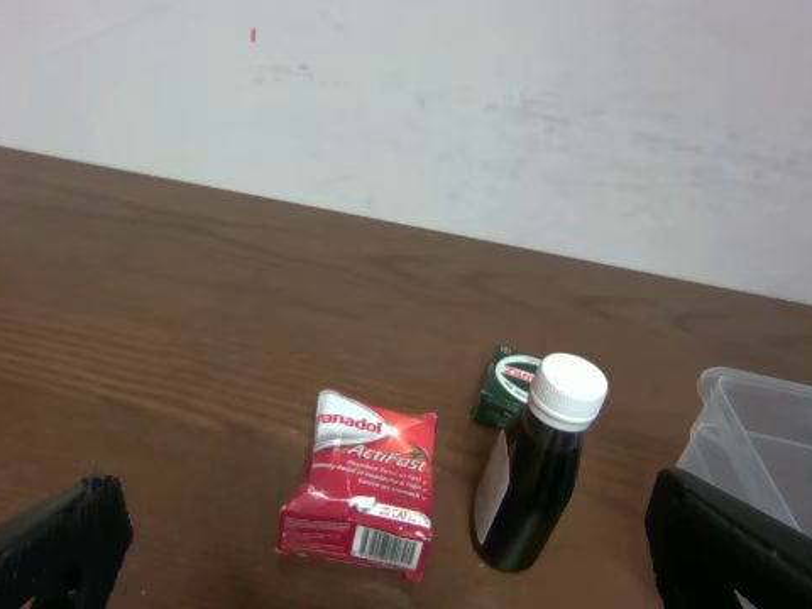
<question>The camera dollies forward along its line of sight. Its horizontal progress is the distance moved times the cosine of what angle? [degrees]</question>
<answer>31</answer>
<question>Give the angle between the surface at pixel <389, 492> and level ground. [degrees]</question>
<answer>6</answer>
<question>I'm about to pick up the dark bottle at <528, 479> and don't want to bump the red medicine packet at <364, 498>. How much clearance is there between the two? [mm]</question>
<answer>24</answer>
